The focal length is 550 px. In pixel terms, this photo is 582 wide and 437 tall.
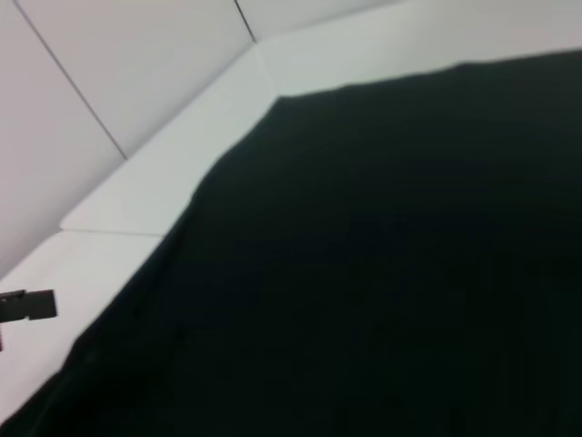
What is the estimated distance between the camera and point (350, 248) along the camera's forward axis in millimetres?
489

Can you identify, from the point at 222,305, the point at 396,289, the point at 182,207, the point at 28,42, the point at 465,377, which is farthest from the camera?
the point at 28,42

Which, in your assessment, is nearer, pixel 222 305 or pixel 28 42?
pixel 222 305

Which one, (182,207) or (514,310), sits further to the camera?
(182,207)

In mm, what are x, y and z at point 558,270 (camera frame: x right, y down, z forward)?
(177, 34, 376)

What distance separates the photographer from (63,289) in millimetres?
677

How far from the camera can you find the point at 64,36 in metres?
0.882

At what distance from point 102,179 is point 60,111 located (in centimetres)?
13.1

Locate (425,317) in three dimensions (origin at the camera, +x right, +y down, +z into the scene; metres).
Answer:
(0.091, 0.068, 0.390)

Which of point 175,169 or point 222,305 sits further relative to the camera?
point 175,169

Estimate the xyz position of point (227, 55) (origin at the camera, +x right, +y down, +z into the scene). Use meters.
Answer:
(-0.143, -0.344, 1.153)

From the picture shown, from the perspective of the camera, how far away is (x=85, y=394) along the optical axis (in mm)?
475

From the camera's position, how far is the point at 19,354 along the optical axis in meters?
0.600

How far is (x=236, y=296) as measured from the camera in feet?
1.646

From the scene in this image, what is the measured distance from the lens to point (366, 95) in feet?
2.432

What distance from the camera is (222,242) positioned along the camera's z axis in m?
0.589

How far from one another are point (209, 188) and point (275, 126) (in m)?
0.146

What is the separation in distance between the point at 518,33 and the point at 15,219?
2.504 feet

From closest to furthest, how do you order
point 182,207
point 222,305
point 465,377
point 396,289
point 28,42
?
point 465,377 → point 396,289 → point 222,305 → point 182,207 → point 28,42

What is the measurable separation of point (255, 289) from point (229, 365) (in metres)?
0.083

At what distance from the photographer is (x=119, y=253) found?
27.10 inches

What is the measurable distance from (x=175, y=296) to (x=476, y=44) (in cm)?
50.2

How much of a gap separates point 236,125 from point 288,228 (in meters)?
0.359
